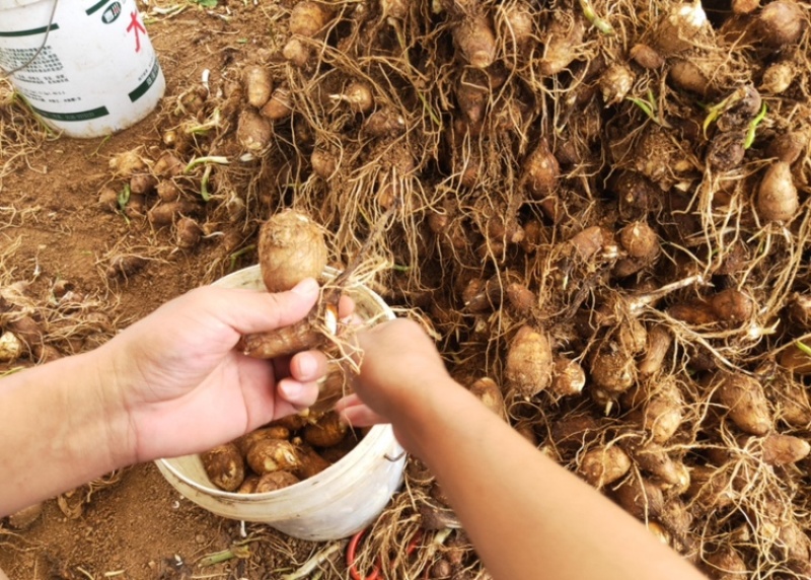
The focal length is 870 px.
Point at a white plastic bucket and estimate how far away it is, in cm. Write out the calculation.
Position in the image: (316, 493)
Edge pixels: (274, 525), (393, 314)
Apparent span = √((393 - 274)² + (525 - 314)²) = 242 px
Real span ≈ 20.5 cm
Distance from the camera = focal length × real span / apparent span = 870 × 20.5 / 242 = 73.7 cm
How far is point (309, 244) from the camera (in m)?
0.700
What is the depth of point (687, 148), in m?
0.794
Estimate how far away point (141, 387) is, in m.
0.620
